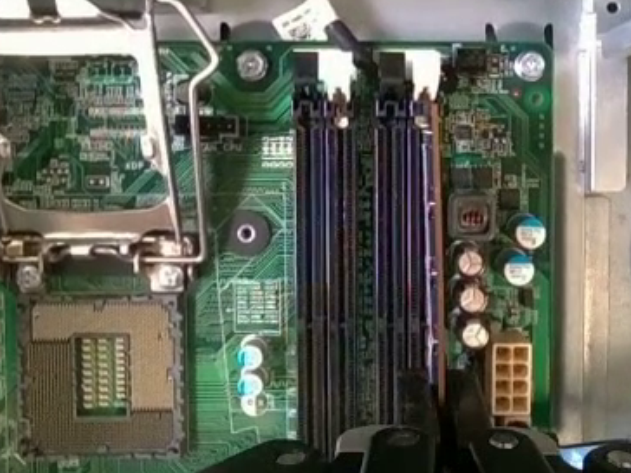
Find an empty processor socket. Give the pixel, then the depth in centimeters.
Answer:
[97, 371], 18.9 centimeters

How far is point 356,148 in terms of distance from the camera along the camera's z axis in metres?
0.173

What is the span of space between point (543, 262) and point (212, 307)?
3.47 inches

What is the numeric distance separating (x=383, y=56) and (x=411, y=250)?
0.049 meters

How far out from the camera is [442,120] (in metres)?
0.173

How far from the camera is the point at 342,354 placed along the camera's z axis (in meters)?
0.179

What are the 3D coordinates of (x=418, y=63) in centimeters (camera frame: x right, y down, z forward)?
(2.4, -4.1, 15.7)

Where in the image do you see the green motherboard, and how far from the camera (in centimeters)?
[236,295], 18.5 centimeters

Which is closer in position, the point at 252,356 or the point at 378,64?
the point at 378,64

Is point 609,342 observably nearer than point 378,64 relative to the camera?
No

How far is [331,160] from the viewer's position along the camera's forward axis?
6.85 inches

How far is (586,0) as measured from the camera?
0.176 meters

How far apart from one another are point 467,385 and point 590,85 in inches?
3.43

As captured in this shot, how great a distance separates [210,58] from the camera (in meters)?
0.175

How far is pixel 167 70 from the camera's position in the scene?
0.575ft

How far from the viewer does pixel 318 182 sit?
0.574ft

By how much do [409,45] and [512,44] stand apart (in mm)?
27

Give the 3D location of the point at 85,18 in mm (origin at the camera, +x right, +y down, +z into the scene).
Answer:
(-50, -48, 152)
